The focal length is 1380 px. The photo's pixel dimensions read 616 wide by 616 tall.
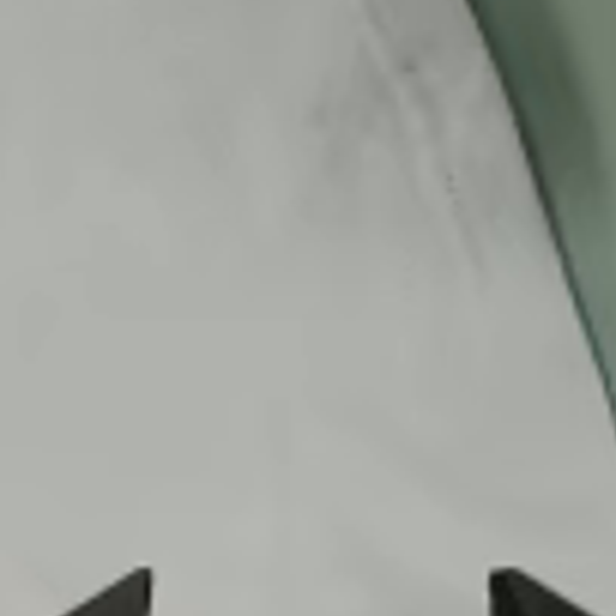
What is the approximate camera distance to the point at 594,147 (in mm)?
233

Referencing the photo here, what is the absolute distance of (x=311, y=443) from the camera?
0.956 ft

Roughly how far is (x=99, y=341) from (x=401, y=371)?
0.268ft

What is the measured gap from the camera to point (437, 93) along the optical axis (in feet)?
0.81

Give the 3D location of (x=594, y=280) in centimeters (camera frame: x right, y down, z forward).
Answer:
(5.0, -0.5, 24.1)

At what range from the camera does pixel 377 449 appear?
281mm

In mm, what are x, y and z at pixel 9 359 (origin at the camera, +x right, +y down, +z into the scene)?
(-73, 13, 337)

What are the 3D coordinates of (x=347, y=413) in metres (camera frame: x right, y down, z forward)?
(0.008, 0.022, 0.283)

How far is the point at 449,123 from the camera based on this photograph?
0.812ft

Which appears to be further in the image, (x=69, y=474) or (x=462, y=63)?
(x=69, y=474)

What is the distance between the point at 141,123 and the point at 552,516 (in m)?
0.12

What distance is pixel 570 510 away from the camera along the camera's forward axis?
25.9 cm

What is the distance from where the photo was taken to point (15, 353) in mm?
335

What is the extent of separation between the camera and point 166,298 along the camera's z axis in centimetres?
30.3

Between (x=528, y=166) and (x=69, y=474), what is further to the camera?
(x=69, y=474)

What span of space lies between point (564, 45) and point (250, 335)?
3.76 inches

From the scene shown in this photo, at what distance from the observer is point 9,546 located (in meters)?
0.36

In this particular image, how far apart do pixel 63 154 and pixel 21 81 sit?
0.02 meters

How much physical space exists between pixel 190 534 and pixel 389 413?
71mm

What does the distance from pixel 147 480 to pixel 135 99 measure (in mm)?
90
